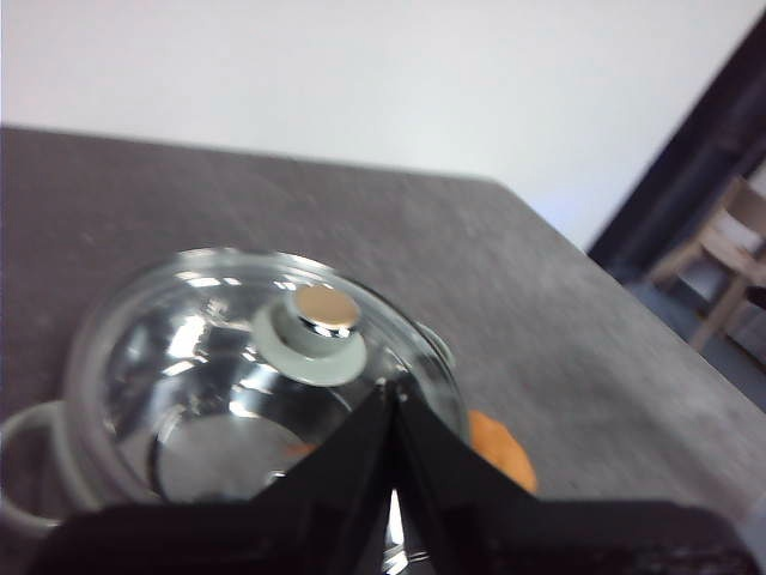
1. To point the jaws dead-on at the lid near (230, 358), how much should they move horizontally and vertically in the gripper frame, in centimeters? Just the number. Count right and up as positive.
[-12.0, -11.9]
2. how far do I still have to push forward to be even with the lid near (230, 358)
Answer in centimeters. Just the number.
24.6
